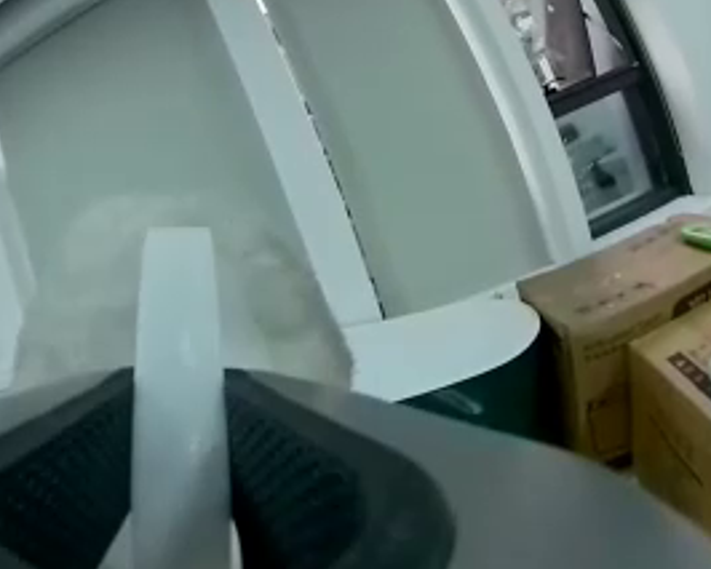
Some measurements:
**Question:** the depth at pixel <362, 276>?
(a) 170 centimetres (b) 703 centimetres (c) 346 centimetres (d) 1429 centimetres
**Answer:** (a)

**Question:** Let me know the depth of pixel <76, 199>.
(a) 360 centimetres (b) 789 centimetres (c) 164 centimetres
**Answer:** (c)

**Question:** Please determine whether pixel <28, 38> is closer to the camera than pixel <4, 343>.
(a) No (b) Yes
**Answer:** (b)

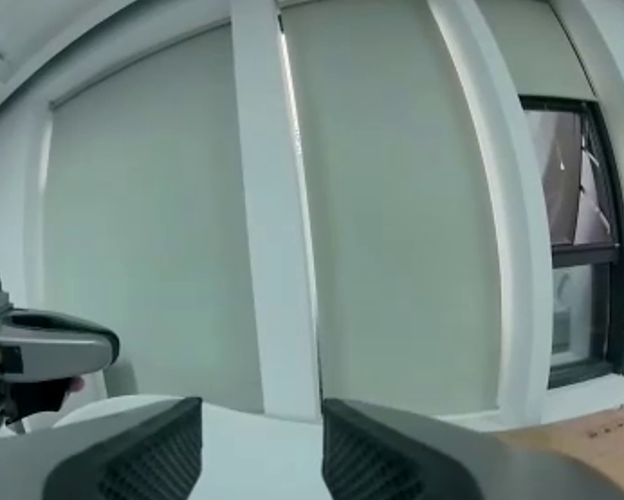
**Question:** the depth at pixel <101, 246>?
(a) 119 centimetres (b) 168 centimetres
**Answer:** (a)

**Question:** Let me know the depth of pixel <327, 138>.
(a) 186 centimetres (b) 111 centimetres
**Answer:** (b)

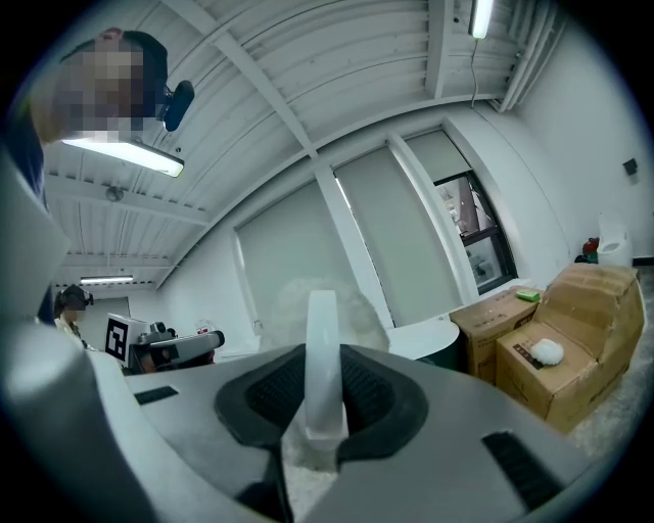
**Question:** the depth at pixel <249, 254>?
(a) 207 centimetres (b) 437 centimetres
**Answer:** (a)

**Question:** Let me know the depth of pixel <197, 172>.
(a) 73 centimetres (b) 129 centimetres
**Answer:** (b)

